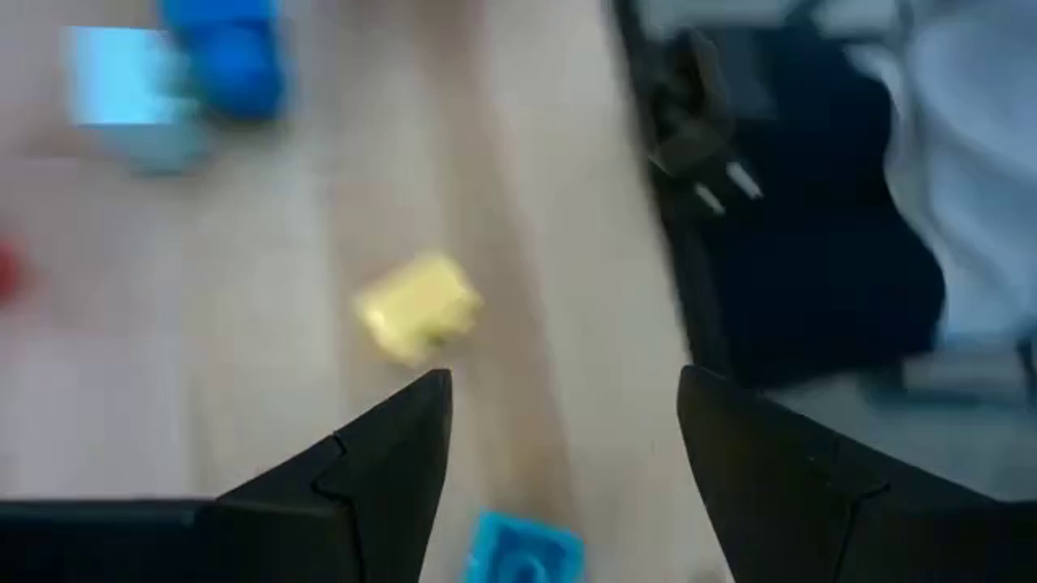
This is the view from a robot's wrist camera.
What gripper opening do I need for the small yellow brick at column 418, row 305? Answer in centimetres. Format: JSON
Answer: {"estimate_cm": 3.3}
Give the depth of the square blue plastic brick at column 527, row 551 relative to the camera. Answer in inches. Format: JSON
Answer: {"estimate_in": 6.4}
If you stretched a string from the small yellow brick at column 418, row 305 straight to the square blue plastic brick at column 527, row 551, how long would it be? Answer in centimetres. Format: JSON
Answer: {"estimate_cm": 8.3}
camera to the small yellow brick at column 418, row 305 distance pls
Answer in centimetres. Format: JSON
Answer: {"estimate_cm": 16.0}
